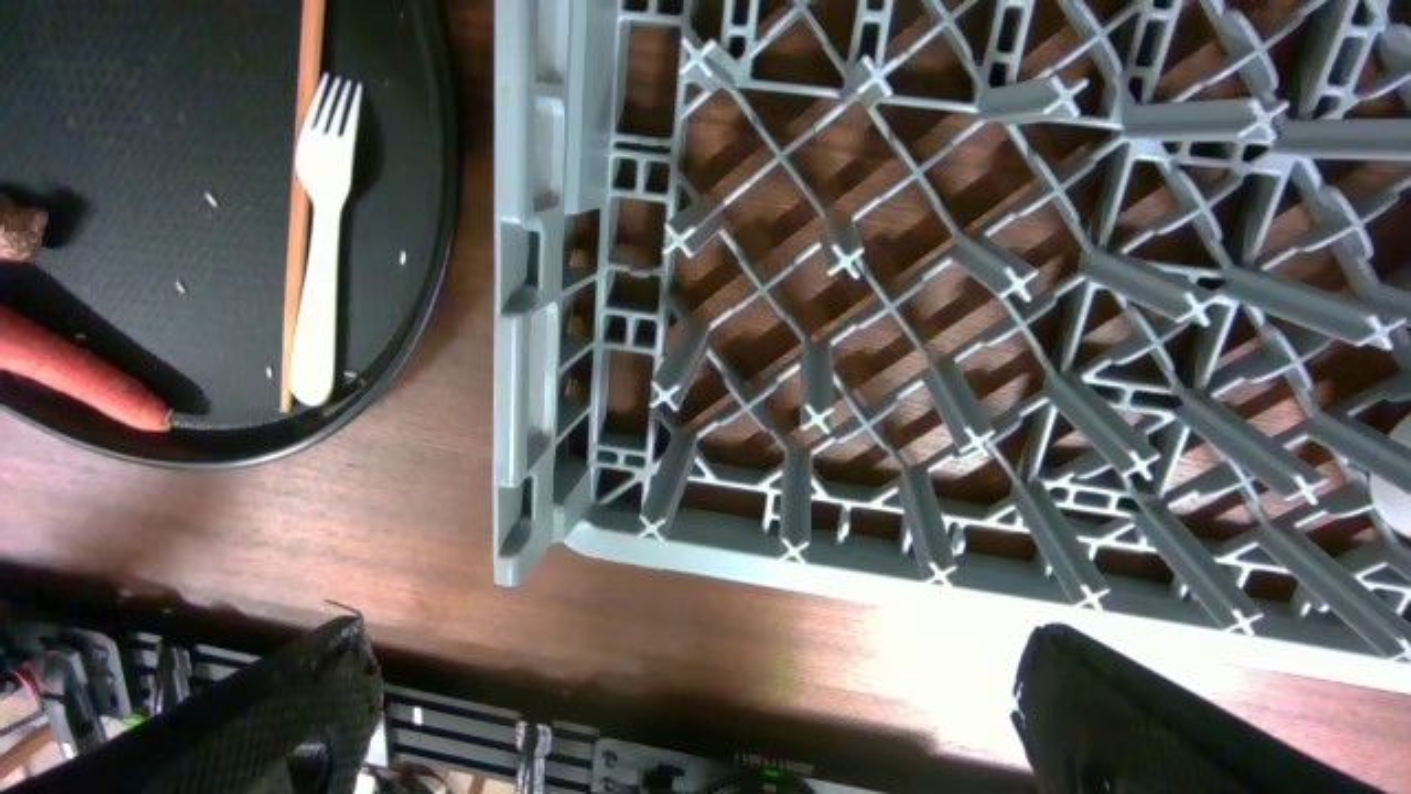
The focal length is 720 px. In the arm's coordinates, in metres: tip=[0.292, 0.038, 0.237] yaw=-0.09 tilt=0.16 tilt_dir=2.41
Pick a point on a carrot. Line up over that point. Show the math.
Carrot: at (51, 362)
Spot straight below the gripper: (770, 303)
Offset right in the picture ≈ -0.374 m
Offset up in the picture ≈ -0.043 m
Picture right, in the arm's axes = (cos(yaw), sin(yaw)) = (cos(-0.09), sin(-0.09)) = (0.996, -0.090)
Picture up, in the arm's axes = (-sin(yaw), cos(yaw)) = (0.090, 0.996)
Move = offset right * picture right + offset up * picture up = -0.374 * (0.996, -0.090) + (-0.043) * (0.090, 0.996) = (-0.376, -0.009) m
Goal = tip + move = (0.292, 0.038) + (-0.376, -0.009) = (-0.084, 0.029) m
Length of the move = sqrt((-0.376)^2 + (-0.009)^2) = 0.376 m
Lined up before moving (within 0.02 m)? 0.376 >= 0.02, so no
